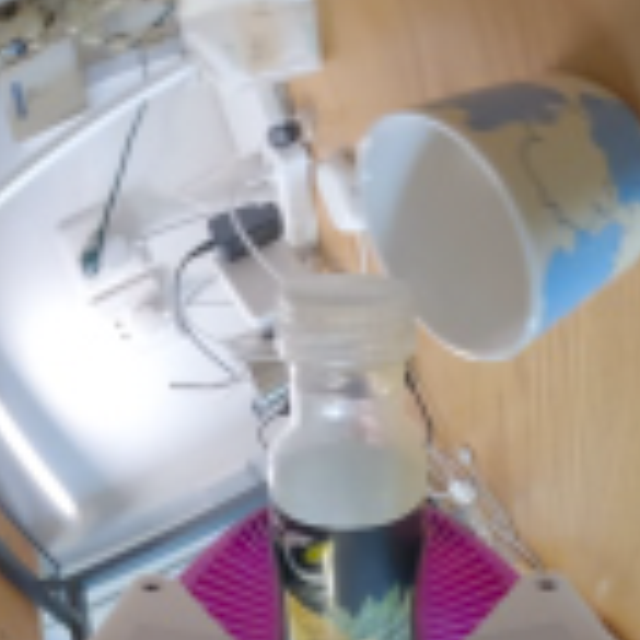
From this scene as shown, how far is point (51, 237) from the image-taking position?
45.0 centimetres

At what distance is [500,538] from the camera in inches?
14.87

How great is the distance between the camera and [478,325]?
0.510ft

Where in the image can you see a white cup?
(505, 210)

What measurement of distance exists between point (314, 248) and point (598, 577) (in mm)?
392

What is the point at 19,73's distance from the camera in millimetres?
339

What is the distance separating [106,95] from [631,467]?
0.532 metres

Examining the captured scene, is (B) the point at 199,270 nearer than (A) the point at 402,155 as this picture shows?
No

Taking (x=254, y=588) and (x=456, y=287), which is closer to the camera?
(x=254, y=588)

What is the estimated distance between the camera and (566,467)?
10.23 inches

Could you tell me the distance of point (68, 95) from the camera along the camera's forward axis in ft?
1.215

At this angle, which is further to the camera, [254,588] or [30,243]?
[30,243]

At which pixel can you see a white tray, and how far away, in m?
[30,254], 0.444 m

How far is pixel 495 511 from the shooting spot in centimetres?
37.8

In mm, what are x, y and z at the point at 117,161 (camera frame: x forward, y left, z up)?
(454, 216, 166)

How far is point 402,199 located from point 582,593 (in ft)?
1.142

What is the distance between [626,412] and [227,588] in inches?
7.77

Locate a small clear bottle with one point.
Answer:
(341, 527)

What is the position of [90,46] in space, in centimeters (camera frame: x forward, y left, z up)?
(38.1, 23.5, 27.3)

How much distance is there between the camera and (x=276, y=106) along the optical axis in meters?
0.367
